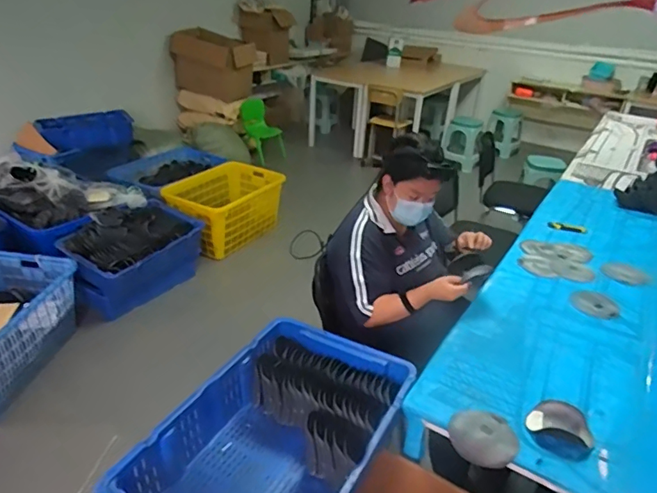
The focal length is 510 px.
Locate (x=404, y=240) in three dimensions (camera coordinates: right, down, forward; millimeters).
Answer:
(266, -21, 1776)

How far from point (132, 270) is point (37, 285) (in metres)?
0.465

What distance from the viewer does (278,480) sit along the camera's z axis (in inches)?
47.74

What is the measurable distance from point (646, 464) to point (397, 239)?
928mm

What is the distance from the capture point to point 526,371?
135.9cm

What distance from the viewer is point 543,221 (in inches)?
90.46

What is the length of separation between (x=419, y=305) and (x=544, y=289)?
493 mm

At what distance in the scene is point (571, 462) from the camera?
3.641 ft

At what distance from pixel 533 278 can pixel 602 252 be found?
0.483m

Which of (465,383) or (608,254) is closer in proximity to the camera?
(465,383)

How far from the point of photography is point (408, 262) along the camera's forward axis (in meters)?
1.731

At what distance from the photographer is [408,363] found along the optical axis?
53.47 inches

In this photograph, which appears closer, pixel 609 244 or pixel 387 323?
pixel 387 323

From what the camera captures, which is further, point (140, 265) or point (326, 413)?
point (140, 265)

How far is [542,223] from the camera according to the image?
2274 millimetres

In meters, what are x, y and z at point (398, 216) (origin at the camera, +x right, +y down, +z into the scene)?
(0.231, -0.100, 1.669)

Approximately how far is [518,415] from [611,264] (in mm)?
1094

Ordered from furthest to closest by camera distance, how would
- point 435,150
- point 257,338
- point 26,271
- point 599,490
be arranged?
point 26,271, point 435,150, point 257,338, point 599,490

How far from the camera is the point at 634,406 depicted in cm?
128.9

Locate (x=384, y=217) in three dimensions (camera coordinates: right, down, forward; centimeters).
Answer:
(19.2, -10.0, 173.5)

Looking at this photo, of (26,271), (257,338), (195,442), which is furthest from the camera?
(26,271)

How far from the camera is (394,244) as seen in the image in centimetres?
172.3

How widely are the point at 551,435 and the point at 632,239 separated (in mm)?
1438
